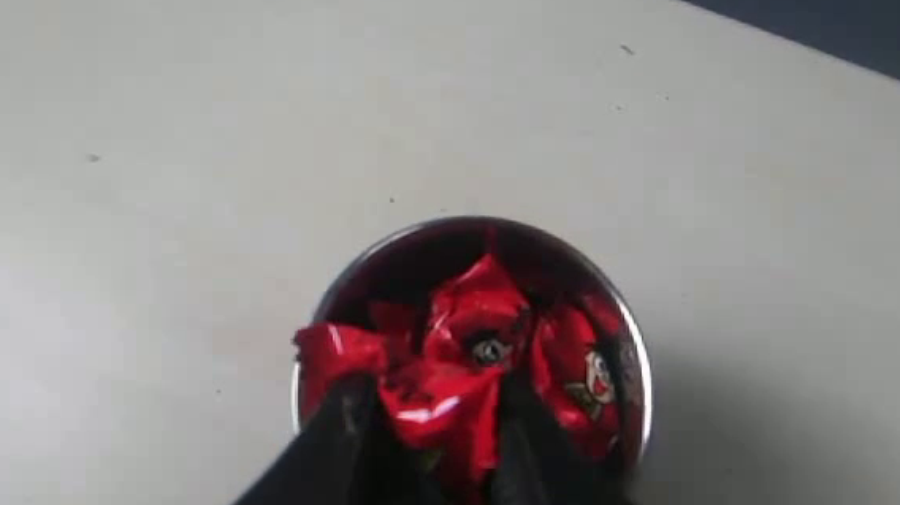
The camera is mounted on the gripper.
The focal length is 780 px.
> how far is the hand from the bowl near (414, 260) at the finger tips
1.6 in.
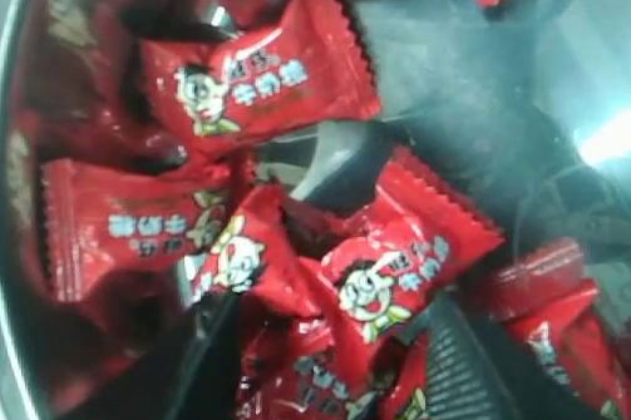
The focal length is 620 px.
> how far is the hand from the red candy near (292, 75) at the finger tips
2.0 in.
